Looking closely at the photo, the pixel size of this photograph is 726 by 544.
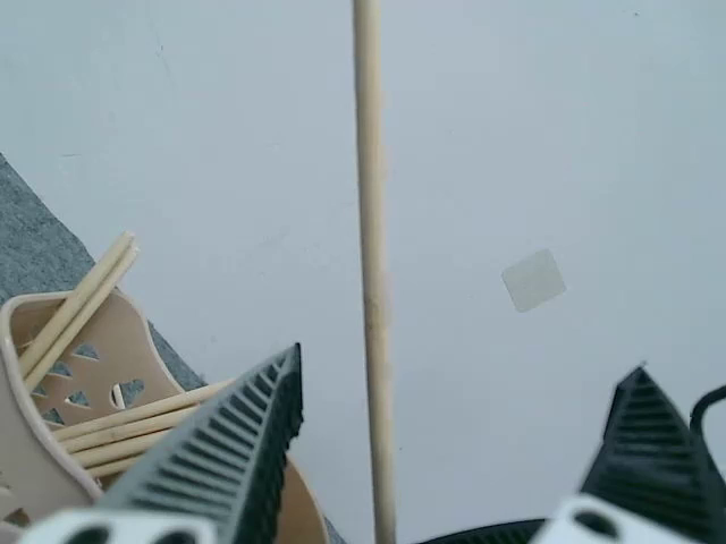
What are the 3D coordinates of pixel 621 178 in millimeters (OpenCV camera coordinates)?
(314, -102, 605)

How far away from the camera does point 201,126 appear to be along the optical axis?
0.558 m

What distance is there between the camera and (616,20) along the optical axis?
57.4 cm

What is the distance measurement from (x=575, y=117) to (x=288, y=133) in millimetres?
325

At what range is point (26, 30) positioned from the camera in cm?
52.2

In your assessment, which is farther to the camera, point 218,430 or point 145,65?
point 145,65

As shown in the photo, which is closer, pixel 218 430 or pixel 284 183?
pixel 218 430

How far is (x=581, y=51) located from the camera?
1.887 ft

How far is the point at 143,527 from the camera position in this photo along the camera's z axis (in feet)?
0.232

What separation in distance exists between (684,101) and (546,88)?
0.168 metres

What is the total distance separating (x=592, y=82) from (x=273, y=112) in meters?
0.358

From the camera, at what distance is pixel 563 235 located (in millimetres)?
611

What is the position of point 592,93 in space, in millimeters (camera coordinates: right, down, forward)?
(271, -195, 585)

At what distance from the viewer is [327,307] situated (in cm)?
61.2

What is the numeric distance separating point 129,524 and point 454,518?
2.267 feet

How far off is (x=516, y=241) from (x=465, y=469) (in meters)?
0.298

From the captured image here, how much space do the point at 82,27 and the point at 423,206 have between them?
15.87 inches

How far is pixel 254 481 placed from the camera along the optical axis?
8.5cm

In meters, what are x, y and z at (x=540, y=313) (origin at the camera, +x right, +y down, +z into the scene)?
(0.229, 0.058, 0.630)

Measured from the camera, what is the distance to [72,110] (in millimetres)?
544
